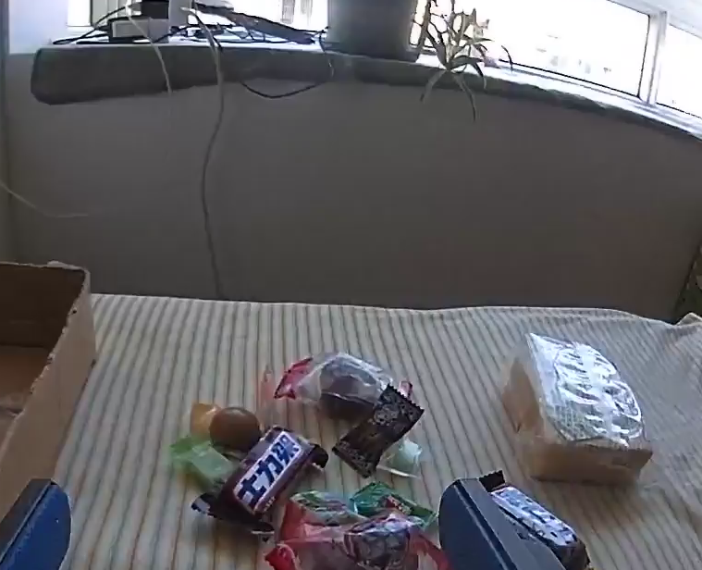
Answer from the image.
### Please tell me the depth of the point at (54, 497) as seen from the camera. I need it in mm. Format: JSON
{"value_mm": 92}

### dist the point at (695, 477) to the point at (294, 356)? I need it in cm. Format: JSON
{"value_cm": 29.9}

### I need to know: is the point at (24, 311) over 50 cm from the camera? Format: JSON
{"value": false}

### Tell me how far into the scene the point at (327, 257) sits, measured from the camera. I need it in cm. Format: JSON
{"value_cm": 81.6}

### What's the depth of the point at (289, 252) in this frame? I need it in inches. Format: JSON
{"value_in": 31.6}

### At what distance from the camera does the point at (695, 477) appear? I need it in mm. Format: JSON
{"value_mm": 325}

